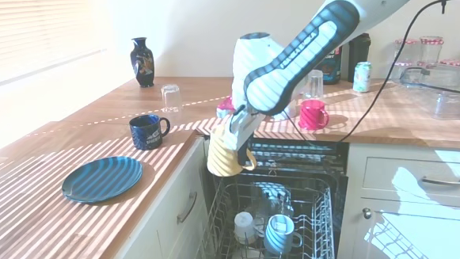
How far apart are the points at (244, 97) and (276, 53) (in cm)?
12.5
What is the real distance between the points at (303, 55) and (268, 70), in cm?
7.0
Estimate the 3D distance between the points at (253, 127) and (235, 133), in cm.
10.2
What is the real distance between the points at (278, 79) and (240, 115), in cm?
18.3
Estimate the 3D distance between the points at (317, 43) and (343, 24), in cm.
4.8
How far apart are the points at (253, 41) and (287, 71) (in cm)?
13.8
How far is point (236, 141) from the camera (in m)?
0.732
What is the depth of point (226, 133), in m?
0.737
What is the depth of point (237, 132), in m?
0.723
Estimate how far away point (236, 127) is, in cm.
72.1
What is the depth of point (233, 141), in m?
0.735
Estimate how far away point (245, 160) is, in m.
0.860
